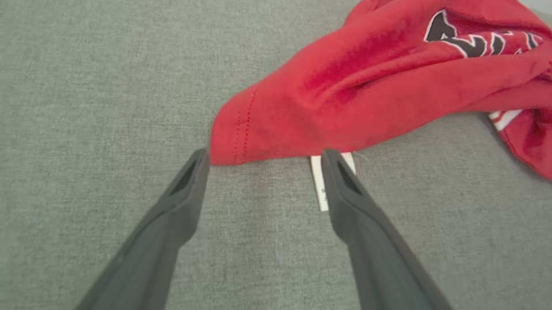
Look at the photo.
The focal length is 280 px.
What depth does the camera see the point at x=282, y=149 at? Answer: 14.5 centimetres
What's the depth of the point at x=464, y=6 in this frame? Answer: 24.0 centimetres
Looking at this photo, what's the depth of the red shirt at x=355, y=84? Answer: 15.5 centimetres
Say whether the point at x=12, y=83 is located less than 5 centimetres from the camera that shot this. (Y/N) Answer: N
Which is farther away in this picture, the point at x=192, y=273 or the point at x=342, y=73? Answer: The point at x=342, y=73
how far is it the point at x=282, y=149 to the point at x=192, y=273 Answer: 7.0 centimetres
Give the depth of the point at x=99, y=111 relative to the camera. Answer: 13.8 centimetres
